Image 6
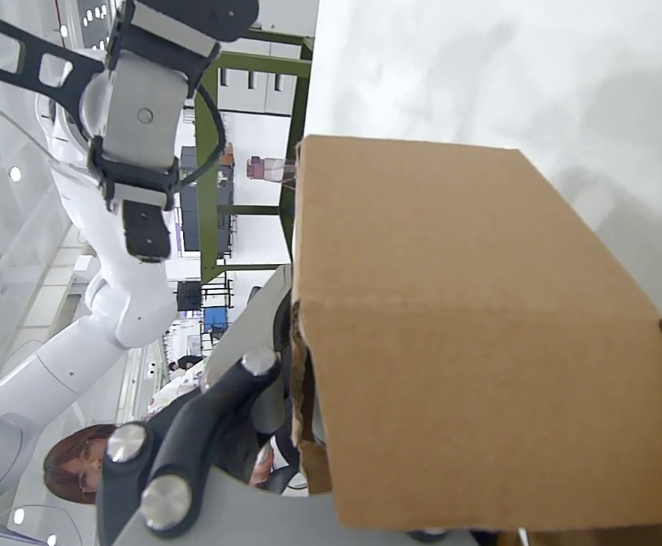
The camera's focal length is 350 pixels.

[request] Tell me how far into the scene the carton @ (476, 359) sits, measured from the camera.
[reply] 70 millimetres
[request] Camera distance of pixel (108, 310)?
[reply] 473 millimetres
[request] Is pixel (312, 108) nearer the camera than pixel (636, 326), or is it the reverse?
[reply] pixel (636, 326)
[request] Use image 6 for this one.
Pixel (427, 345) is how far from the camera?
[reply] 69 millimetres
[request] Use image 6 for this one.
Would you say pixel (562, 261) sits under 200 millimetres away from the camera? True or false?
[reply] true
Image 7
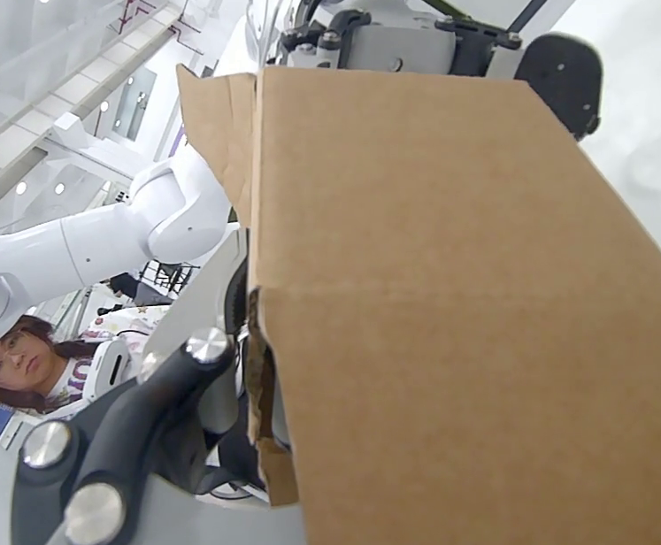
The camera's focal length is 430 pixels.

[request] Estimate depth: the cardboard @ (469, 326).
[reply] 71 millimetres
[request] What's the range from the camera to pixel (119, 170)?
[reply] 5012 millimetres
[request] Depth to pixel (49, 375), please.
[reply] 929 millimetres
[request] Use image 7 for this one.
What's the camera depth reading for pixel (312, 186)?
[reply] 86 millimetres
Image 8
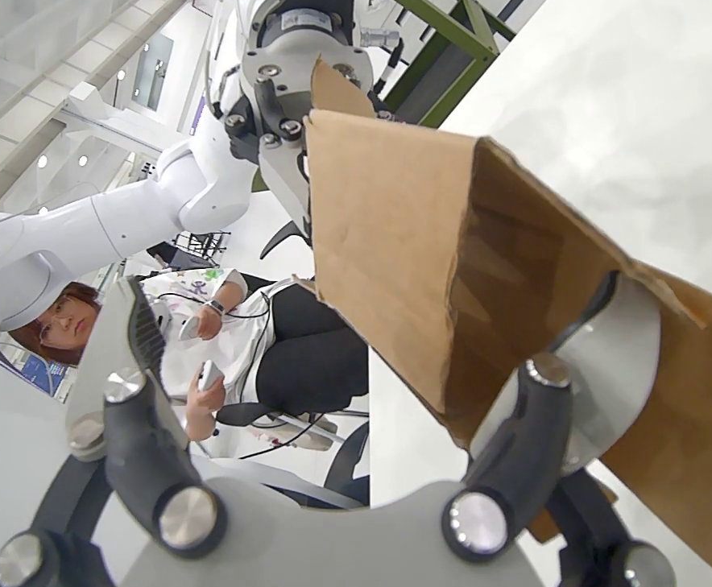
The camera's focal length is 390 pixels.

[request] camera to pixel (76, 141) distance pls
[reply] 4574 millimetres
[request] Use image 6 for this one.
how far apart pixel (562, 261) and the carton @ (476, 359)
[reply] 40 millimetres
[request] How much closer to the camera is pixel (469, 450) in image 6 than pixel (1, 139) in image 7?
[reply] 4233 millimetres
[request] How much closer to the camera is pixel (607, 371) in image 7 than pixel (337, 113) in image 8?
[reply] 43 millimetres
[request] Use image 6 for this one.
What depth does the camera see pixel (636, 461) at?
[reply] 65 millimetres
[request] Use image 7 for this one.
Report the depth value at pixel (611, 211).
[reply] 92 millimetres
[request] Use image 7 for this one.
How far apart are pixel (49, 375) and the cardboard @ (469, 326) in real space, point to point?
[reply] 1120 millimetres
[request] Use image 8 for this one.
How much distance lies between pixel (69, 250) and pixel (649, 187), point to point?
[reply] 611 millimetres
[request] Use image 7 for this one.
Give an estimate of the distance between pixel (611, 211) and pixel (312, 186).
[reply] 63 millimetres
